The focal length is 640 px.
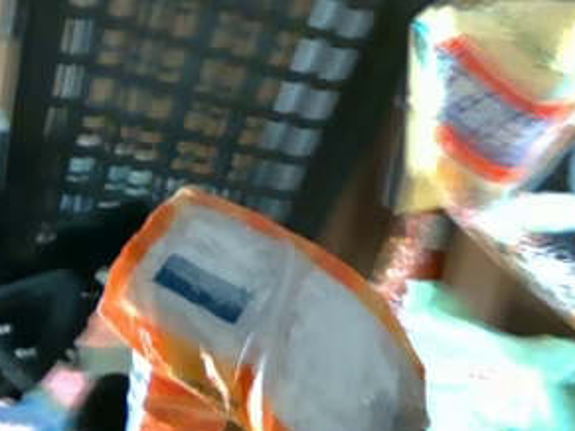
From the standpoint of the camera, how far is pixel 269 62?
46.2 centimetres

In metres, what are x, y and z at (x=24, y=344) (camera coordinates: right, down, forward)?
(-0.161, 0.079, 0.396)

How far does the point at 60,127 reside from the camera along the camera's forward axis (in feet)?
1.558

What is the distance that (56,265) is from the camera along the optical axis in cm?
46.4

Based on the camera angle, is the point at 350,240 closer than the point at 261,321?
No

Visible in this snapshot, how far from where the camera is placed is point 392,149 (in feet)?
1.505

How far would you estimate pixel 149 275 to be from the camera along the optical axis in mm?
86

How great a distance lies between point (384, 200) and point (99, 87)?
21.8 centimetres

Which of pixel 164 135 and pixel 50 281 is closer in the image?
pixel 50 281

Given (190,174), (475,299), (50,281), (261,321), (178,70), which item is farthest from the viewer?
(190,174)

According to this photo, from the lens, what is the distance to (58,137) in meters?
0.479

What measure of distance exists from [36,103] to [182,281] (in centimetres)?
41.7

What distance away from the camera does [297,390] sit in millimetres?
76

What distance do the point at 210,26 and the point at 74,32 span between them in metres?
0.091

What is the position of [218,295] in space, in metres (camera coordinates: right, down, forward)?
(-0.009, 0.010, 0.084)

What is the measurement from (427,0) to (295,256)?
419 millimetres

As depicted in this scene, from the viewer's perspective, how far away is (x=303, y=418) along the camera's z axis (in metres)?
0.075

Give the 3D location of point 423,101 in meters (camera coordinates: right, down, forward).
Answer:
(0.062, -0.052, 0.289)

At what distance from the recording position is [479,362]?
226 mm

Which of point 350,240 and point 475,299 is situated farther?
point 350,240

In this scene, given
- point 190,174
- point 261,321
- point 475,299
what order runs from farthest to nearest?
point 190,174 → point 475,299 → point 261,321

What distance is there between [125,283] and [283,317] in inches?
0.86

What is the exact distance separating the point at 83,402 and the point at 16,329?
0.199 meters
